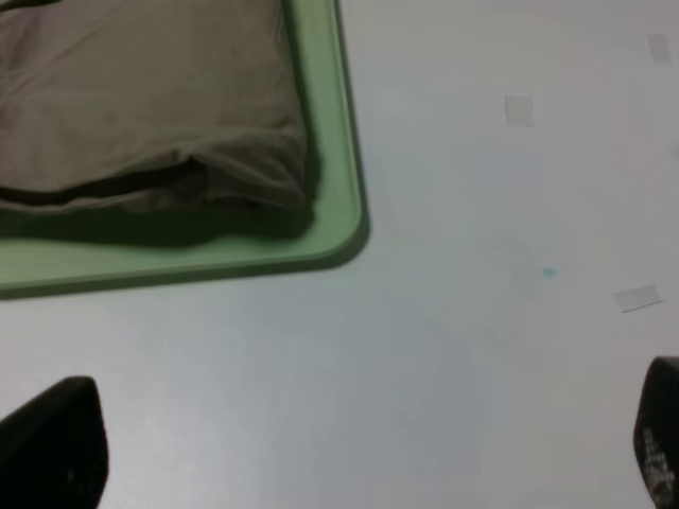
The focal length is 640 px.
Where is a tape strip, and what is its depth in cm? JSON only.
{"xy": [641, 298], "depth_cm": 38.6}
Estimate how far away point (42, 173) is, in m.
0.382
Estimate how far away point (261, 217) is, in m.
0.420
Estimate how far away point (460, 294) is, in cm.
39.1
